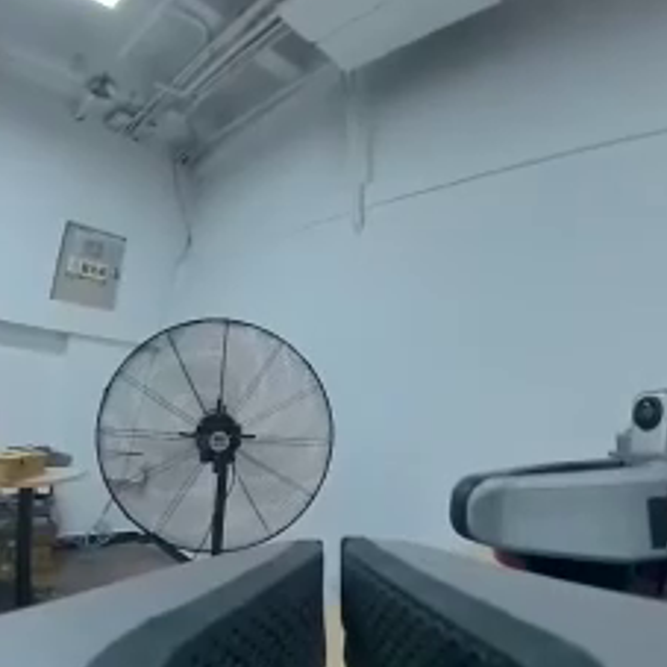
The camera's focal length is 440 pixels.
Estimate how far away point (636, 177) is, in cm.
133.1
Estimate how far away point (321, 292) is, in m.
2.325
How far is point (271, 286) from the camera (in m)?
2.633
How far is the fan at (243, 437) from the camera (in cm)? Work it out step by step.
Physical span: about 77.9 cm
Endpoints: (98, 437), (330, 437)
Apparent span = 330 - 98 = 232 px
Depth = focal length * physical span / apparent span = 440 * 77.9 / 232 = 147.7 cm
